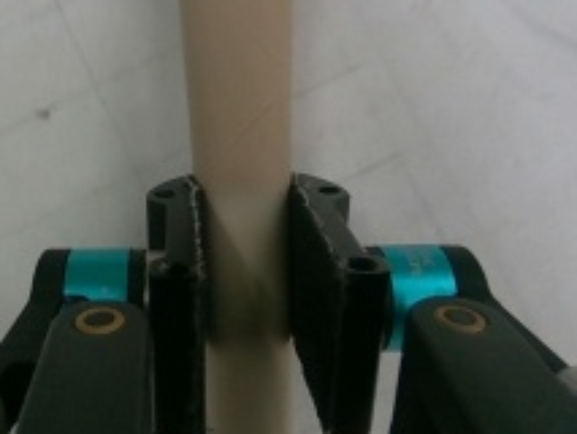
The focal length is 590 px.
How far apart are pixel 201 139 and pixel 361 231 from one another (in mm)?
42

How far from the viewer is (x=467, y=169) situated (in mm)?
121

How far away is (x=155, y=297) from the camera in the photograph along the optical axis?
7.0cm

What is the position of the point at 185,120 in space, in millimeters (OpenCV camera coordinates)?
(-20, -19, 115)

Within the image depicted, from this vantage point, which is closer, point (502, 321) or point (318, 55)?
point (502, 321)

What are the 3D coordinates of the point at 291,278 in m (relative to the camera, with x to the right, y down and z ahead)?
(0.000, 0.009, 0.093)

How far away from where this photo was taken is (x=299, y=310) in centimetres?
9.0

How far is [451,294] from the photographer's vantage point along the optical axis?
80 millimetres

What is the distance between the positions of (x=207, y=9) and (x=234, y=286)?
4.0 centimetres

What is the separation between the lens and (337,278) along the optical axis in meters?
0.074

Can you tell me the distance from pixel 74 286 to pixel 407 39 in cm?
8.3

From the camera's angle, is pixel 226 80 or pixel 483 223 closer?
pixel 226 80

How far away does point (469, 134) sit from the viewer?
0.122 meters

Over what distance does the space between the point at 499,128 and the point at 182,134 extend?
0.202 feet

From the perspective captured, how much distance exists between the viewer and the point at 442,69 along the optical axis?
122mm

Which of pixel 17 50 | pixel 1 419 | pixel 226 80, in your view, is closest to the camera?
pixel 1 419

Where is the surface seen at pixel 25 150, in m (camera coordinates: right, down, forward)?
(-0.052, -0.013, 0.110)

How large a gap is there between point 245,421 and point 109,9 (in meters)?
0.083

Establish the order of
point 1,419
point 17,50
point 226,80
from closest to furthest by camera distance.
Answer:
point 1,419, point 226,80, point 17,50

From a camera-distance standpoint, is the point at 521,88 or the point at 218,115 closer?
the point at 218,115

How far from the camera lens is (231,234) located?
0.090m

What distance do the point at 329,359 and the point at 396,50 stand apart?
0.069 meters

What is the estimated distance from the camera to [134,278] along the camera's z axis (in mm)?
77
